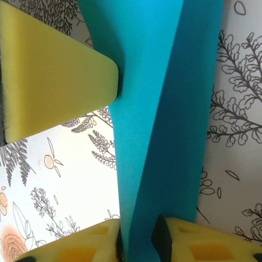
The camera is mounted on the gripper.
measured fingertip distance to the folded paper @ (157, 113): 0.046m.
